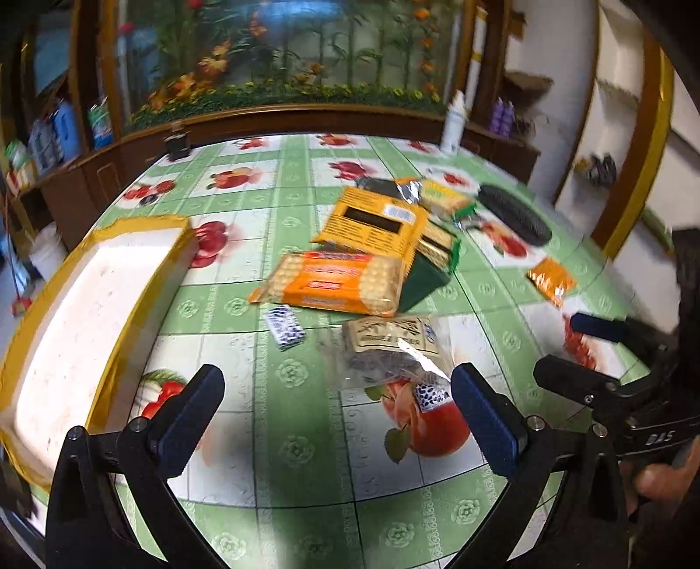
> Locate the table with one point.
<305, 438>
